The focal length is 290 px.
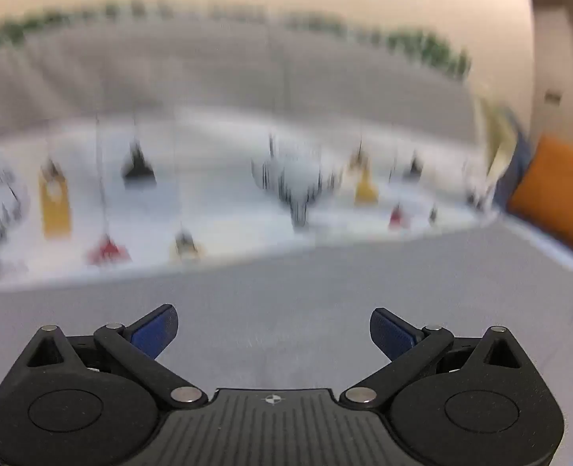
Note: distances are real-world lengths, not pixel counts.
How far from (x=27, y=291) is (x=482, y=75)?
144.5 centimetres

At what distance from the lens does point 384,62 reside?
64.8 centimetres

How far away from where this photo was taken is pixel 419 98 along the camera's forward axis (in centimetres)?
69.7

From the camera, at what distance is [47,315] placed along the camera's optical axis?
0.29 metres

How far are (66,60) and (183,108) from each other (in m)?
0.28

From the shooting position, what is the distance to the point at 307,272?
0.46 m

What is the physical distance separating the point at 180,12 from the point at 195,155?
0.38 m

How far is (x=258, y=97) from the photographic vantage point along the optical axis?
1.749 ft

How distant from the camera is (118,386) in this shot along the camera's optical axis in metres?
0.05

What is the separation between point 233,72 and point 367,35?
0.45 metres

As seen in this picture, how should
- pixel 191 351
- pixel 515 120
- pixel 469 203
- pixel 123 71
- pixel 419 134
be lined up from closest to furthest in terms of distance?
pixel 191 351 → pixel 123 71 → pixel 419 134 → pixel 469 203 → pixel 515 120

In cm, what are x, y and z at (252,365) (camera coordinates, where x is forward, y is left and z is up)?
(27.9, 3.4, -13.4)

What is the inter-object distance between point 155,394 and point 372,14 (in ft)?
3.25

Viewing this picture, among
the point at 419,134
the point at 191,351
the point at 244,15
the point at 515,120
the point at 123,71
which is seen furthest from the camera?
the point at 515,120

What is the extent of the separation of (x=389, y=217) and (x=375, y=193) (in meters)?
0.07

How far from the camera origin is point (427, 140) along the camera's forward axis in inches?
28.06

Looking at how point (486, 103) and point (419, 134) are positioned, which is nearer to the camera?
point (419, 134)

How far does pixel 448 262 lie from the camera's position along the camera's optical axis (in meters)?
0.52

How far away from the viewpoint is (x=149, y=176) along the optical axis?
0.48 m

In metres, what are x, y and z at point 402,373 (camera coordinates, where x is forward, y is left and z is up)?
(0.065, -0.030, -0.035)

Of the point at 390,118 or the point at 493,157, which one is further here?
the point at 493,157

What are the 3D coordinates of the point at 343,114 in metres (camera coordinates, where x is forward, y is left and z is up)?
(0.608, -0.126, 0.259)

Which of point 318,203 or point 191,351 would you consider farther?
point 318,203
